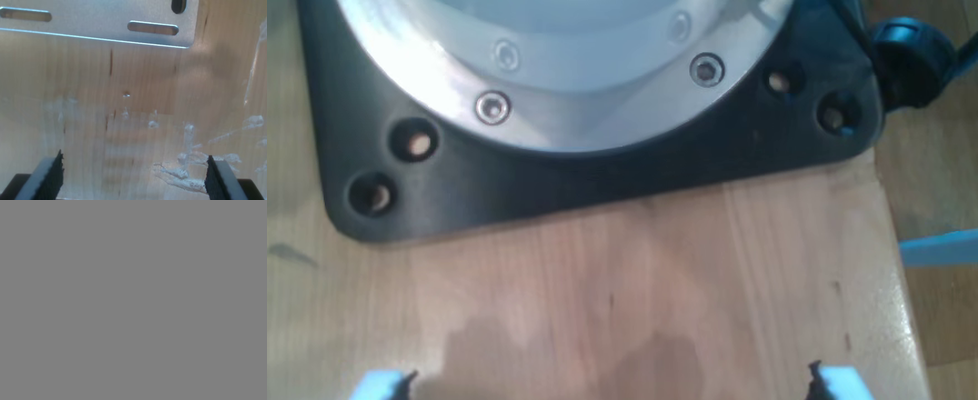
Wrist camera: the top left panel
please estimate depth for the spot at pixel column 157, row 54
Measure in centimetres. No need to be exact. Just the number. 16
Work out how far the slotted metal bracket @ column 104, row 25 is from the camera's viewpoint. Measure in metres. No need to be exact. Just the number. 0.15
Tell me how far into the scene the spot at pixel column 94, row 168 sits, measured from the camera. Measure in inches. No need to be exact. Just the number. 7
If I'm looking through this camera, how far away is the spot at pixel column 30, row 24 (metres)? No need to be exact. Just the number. 0.15
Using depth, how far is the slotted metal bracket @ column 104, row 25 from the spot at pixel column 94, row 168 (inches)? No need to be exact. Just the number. 4
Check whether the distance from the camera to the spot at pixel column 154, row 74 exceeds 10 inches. no
